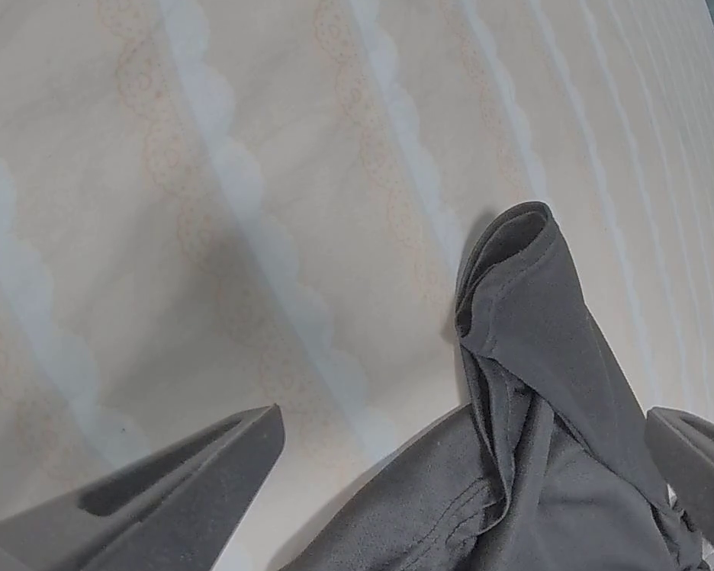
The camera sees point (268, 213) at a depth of 14.2 cm.
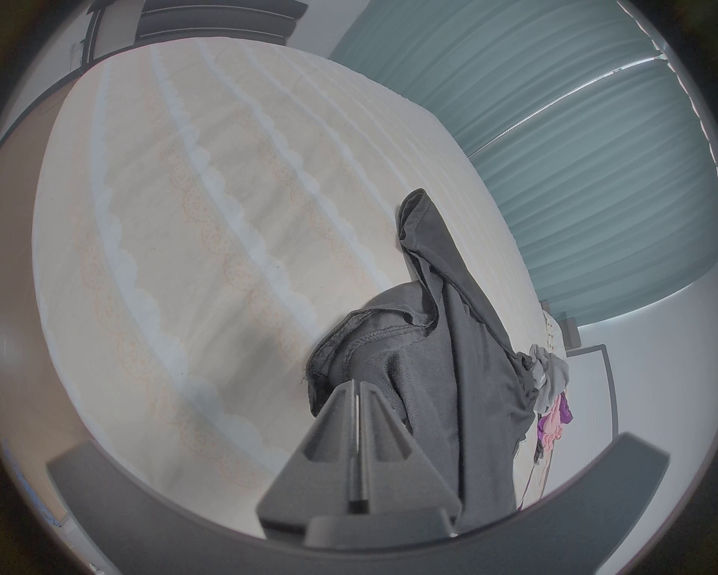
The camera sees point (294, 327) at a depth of 11.6 cm.
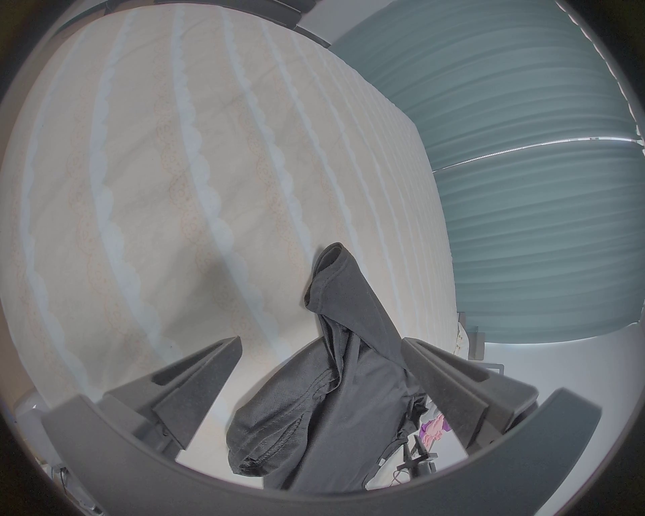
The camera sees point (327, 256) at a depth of 18.1 cm.
